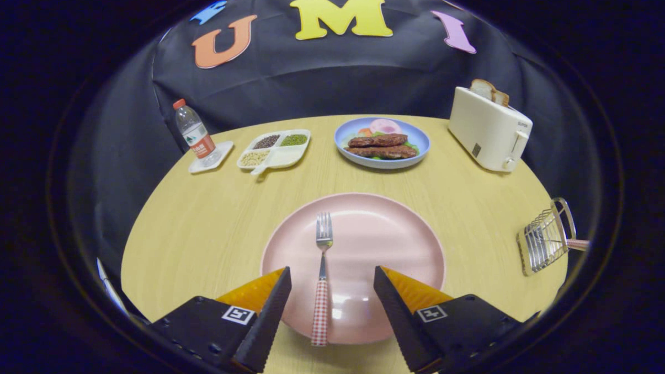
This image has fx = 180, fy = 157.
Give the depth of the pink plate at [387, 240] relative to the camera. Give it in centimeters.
20.5 centimeters or so.
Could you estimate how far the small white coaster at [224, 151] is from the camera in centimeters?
Looks like 43.3 centimeters.
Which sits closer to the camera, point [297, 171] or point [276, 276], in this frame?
Point [276, 276] sits closer.
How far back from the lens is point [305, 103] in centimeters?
60.6 centimeters.
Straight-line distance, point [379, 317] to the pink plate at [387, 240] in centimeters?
About 11.0 centimeters.
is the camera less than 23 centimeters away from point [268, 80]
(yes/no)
No
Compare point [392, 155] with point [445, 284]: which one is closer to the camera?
It looks like point [445, 284] is nearer.
